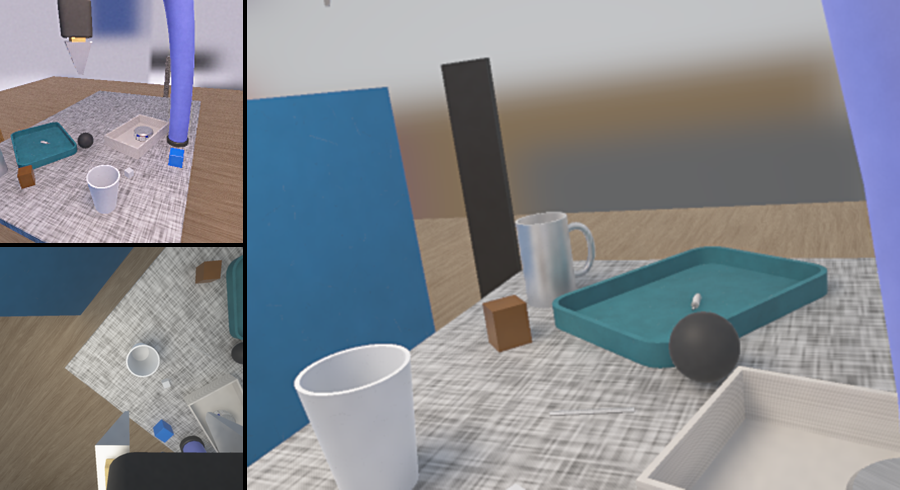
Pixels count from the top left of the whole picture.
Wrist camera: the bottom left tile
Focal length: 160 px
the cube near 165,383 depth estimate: 0.487 m
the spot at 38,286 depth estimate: 0.540 m
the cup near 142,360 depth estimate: 0.483 m
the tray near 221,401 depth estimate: 0.518 m
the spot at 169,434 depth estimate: 0.520 m
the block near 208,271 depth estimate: 0.358 m
